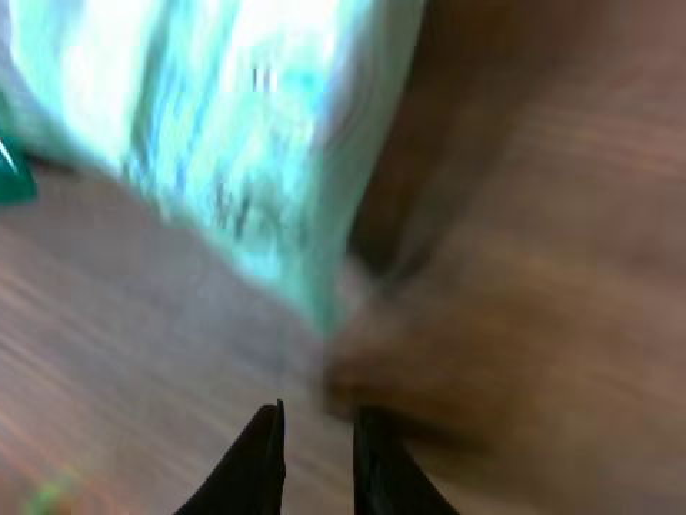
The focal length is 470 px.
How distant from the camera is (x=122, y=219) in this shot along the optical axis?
0.359 ft

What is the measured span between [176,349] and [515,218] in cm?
8.8

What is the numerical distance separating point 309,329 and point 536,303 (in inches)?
1.73

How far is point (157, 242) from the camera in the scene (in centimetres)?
10.7

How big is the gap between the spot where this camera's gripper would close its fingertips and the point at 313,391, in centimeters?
0.8

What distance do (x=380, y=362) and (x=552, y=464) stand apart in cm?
3.4

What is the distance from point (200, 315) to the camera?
109 millimetres

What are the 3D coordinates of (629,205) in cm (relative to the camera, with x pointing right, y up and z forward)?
(3.8, 0.7, 6.4)

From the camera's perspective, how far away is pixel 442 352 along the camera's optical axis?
0.084 m

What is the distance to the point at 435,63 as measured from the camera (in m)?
0.068

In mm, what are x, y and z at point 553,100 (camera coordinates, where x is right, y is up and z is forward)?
(28, 21, 63)

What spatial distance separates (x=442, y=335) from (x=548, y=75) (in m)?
0.044

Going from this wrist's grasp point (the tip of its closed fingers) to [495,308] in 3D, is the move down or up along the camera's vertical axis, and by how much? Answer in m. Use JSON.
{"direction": "up", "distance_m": 0.026}

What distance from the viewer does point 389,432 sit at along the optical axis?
7.9cm

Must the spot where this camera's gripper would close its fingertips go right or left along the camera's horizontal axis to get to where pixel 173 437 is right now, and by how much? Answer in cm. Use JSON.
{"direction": "left", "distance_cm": 4.4}

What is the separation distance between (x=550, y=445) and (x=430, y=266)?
3.7 cm

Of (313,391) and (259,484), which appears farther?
(313,391)

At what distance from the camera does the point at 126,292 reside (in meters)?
0.119

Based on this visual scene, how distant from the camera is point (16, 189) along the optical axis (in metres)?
0.105

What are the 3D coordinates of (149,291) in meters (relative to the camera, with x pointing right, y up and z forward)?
(-0.049, -0.008, 0.114)

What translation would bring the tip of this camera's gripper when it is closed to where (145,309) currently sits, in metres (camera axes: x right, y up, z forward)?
(-0.046, 0.021, 0.023)

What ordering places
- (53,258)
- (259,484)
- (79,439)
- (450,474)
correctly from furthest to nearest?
1. (79,439)
2. (53,258)
3. (450,474)
4. (259,484)

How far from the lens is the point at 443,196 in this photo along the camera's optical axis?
2.91 inches

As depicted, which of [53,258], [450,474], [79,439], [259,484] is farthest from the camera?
[79,439]

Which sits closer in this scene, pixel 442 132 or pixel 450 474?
pixel 442 132

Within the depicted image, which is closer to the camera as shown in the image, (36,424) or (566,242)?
(566,242)

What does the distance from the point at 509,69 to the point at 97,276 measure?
0.111 metres
